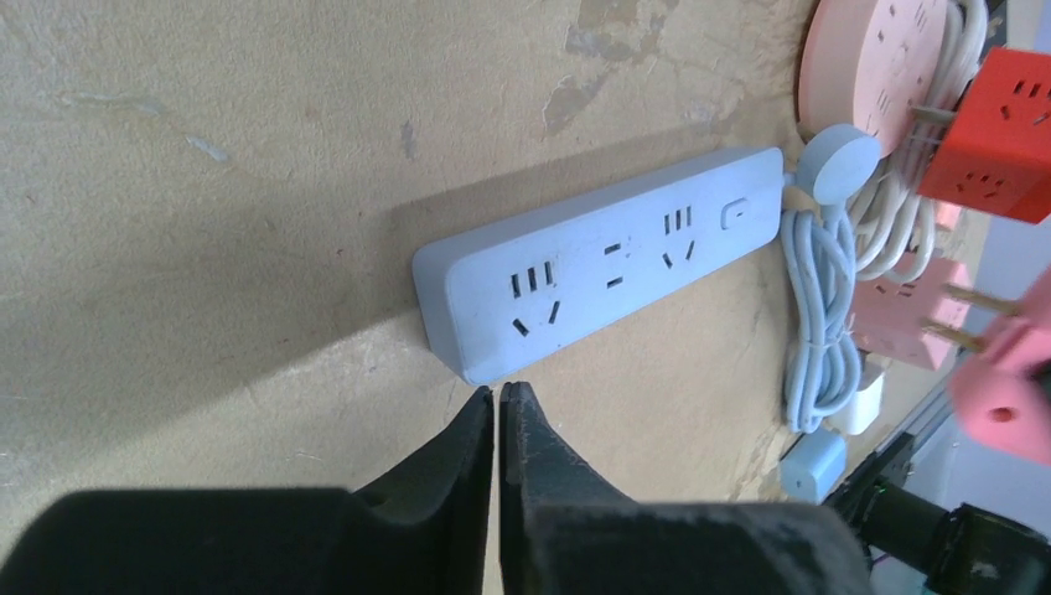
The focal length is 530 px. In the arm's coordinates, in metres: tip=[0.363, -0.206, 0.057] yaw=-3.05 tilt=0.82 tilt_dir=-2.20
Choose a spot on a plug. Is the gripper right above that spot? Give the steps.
Plug: at (852, 420)
Spot straight below the gripper: (456, 358)
Error right in the image ≈ 0.334 m
Error up in the image ≈ -0.124 m
Image right, in the arm's axes = (cos(yaw), sin(yaw)) = (cos(-3.05), sin(-3.05)) = (-0.996, -0.091)
Image up, in the arm's axes = (-sin(yaw), cos(yaw)) = (0.091, -0.996)
Move = error right · image right + error up · image up = 0.334 · (-0.996, -0.091) + (-0.124) · (0.091, -0.996) = (-0.344, 0.093) m
New position = tip + move = (0.363, -0.206) + (-0.344, 0.093) = (0.019, -0.113) m
Length of the move = √((-0.344)² + 0.093²) = 0.356 m
Lined up (within 0.02 m)? 0.356 ≥ 0.02, so no
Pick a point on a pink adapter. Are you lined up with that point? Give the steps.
Pink adapter: at (874, 37)
Spot straight below the gripper: (456, 358)
Error right in the image ≈ 0.213 m
Error up in the image ≈ 0.120 m
Image right, in the arm's axes = (cos(yaw), sin(yaw)) = (cos(-3.05), sin(-3.05)) = (-0.996, -0.091)
Image up, in the arm's axes = (-sin(yaw), cos(yaw)) = (0.091, -0.996)
Move = error right · image right + error up · image up = 0.213 · (-0.996, -0.091) + 0.120 · (0.091, -0.996) = (-0.201, -0.139) m
New position = tip + move = (0.363, -0.206) + (-0.201, -0.139) = (0.162, -0.345) m
Length of the move = √((-0.201)² + (-0.139)²) = 0.244 m
Lined up (within 0.02 m)? 0.244 ≥ 0.02, so no
